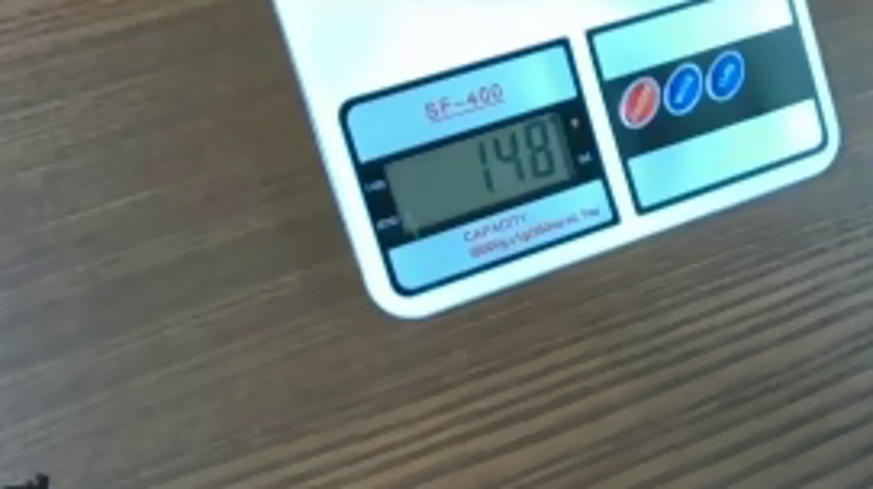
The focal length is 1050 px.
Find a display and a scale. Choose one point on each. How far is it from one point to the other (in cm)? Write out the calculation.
Display: at (494, 165), depth ≈ 29.2 cm
Scale: at (565, 88), depth ≈ 29.8 cm
Gap in the image plane ≈ 2.9 cm
Depth gap = 29.8 − 29.2 = 0.6 cm
Straight-line distance = √(gap in the image plane² + depth gap²) = √(2.9² + 0.6²) = 3.0 cm
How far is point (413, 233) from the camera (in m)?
0.284
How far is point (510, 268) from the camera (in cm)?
29.3
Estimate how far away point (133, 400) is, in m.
0.276
